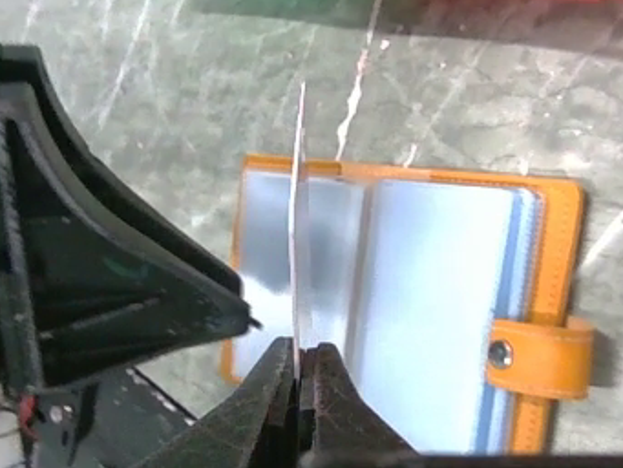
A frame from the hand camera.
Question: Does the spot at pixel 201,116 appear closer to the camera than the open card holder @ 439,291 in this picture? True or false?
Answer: False

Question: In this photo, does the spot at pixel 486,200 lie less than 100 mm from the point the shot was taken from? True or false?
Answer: False

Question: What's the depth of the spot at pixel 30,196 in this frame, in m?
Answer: 0.206

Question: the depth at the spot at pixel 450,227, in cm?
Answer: 24.5

